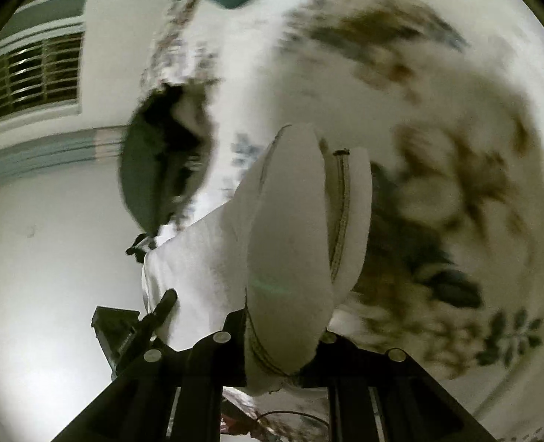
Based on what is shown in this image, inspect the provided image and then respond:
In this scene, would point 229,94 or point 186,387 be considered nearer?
point 186,387

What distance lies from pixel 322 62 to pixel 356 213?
0.162m

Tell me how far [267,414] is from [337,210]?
437 millimetres

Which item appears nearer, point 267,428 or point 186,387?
point 186,387

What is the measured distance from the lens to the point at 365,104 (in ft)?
0.499

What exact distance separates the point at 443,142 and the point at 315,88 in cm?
12.3

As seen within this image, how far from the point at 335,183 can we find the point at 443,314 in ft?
0.428

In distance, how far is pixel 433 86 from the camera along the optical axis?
108mm

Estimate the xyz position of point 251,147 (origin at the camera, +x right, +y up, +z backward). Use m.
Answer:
(-0.025, 0.088, -0.260)

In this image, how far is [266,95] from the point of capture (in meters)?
0.227

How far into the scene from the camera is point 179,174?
39.4 cm

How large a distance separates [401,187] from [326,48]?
0.146 m

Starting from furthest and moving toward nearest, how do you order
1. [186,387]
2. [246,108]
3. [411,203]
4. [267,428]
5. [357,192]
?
[267,428] → [246,108] → [411,203] → [357,192] → [186,387]

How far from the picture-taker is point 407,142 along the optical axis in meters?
0.135

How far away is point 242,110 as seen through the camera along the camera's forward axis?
26.1 cm

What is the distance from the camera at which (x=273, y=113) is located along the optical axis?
22.6 cm

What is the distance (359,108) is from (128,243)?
2.055 meters

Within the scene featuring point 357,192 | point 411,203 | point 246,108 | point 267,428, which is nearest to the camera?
point 357,192

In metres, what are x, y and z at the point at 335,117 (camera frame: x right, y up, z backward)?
(0.054, 0.090, -0.176)

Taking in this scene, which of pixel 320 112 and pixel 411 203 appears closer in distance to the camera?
pixel 411 203

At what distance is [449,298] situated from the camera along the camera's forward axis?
11.9cm

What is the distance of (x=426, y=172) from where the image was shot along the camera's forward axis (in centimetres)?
12.8

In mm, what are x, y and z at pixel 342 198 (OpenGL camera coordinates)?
(32, 11, -101)
